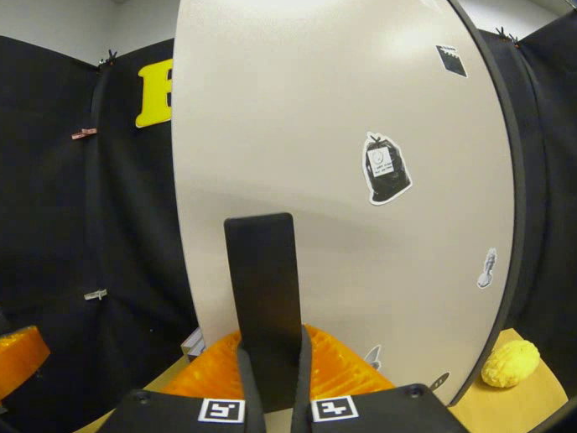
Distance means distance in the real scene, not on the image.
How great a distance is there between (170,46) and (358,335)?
103.1 centimetres

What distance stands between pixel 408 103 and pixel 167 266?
82.7cm

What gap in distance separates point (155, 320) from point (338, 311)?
89.4cm

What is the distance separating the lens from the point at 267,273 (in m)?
0.107

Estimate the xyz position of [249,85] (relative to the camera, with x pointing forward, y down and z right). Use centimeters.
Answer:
(12.3, -7.7, -1.9)

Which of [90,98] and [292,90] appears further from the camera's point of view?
[90,98]

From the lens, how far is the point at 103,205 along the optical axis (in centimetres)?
72.5

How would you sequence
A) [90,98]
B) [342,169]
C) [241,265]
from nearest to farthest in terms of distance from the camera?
[241,265] → [342,169] → [90,98]

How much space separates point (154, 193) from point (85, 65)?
66.6 cm

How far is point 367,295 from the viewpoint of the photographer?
14.0 centimetres

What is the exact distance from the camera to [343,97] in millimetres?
127

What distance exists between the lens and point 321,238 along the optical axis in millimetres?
134

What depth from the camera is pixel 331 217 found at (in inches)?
5.25

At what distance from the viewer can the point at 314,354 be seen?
0.100 metres

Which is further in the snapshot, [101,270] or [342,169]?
[101,270]

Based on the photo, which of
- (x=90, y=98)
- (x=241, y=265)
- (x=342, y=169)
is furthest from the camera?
(x=90, y=98)

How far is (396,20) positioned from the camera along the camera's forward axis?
121 millimetres

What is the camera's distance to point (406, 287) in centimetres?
14.2

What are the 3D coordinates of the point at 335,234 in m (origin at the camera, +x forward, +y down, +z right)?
(0.134, 0.010, 0.024)

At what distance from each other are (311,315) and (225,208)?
7.9 centimetres

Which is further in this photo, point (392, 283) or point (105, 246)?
point (105, 246)

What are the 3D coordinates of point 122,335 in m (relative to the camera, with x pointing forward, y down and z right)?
(0.772, 0.514, -0.610)

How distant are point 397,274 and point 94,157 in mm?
930
